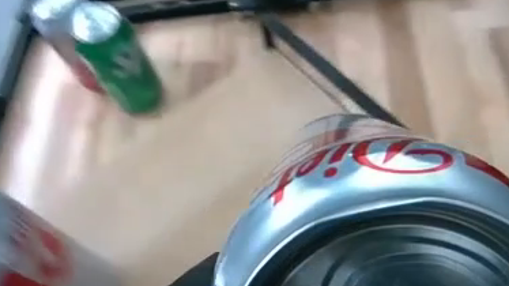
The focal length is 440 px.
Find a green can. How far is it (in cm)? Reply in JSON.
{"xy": [104, 33], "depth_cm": 45.7}
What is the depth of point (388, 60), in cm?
55.4
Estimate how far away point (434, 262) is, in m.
0.079
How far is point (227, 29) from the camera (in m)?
0.617
